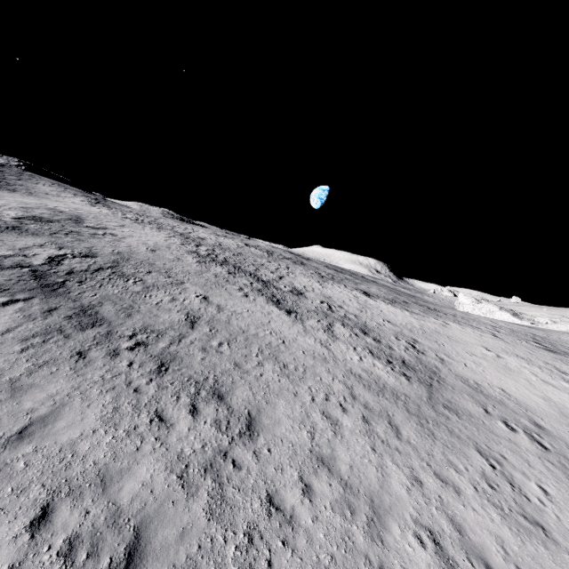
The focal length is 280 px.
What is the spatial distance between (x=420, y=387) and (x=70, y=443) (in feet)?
48.2

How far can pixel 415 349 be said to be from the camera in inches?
789

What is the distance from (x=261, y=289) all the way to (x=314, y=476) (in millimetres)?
18366

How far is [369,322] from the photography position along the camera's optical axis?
2420 centimetres

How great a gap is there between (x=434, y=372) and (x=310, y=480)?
12141 millimetres

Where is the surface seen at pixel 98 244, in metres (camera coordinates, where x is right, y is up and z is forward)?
(-16.01, 3.48, 24.45)

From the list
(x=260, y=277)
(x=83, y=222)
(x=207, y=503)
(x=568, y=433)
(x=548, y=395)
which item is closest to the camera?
(x=207, y=503)

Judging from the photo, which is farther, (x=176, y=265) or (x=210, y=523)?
(x=176, y=265)

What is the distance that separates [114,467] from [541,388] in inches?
923

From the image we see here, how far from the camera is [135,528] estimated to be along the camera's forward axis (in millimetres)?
5828

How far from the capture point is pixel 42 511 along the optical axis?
5652mm

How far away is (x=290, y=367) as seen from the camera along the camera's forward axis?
13438 millimetres

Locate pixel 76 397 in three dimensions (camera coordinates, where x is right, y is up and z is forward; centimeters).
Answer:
(-617, -336, 842)

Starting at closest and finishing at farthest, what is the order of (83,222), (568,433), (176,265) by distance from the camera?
(568,433), (176,265), (83,222)

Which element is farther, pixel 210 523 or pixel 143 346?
pixel 143 346

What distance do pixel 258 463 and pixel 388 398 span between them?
7.45 metres

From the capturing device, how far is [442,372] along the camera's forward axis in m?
17.2

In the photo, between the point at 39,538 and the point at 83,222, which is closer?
the point at 39,538

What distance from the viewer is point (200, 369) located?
11.4 meters

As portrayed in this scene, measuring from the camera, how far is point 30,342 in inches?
396

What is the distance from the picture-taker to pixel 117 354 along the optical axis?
10.8m

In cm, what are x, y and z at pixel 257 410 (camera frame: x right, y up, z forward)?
(-96, -445, 1007)

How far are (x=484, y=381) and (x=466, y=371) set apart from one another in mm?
1154
